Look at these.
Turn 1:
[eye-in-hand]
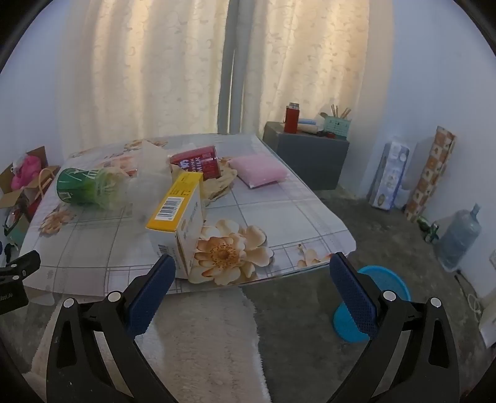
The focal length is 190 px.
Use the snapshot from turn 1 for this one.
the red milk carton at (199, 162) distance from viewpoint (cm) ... 28.6
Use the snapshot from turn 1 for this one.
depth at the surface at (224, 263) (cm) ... 20.4
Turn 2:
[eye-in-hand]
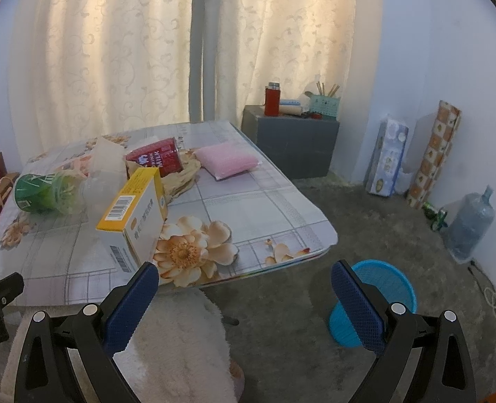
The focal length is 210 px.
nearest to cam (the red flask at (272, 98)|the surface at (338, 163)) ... red flask at (272, 98)
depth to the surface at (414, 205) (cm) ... 114.0
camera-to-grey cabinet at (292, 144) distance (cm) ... 111.8
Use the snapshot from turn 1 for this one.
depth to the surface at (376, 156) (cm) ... 110.4
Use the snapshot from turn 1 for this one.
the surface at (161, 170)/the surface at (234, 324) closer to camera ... surface at (234, 324)
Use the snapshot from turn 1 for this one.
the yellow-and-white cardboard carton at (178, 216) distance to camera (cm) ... 15.5
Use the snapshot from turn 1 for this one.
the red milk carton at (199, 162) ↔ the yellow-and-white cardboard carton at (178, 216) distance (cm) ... 15.3
